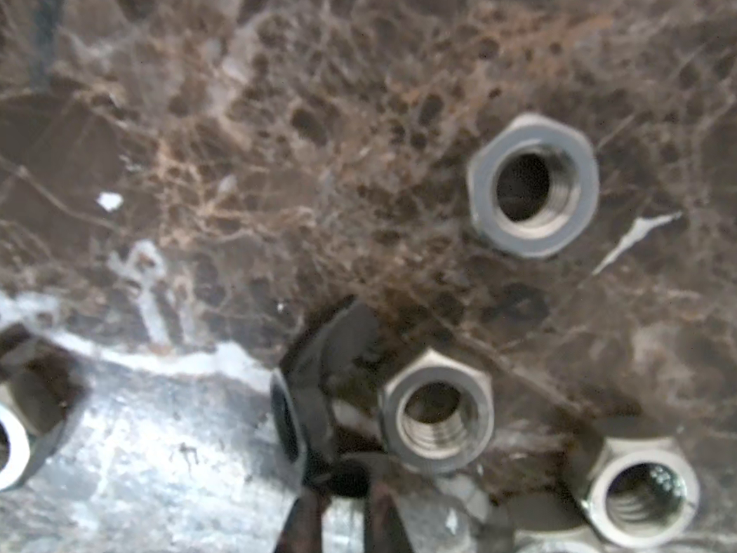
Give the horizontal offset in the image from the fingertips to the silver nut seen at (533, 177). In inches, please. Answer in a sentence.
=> Laterally, the silver nut seen at (533, 177) lies away from the gripper tips by 1.4 inches right.
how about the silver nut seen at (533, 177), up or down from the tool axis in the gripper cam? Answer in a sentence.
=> Per the wrist feed, pointing the jaws at the silver nut seen at (533, 177) needs a move up.
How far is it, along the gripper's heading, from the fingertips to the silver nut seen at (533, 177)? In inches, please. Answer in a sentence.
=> Measured along the approach axis, the fingertips are short of the silver nut seen at (533, 177) by 0.9 inches.
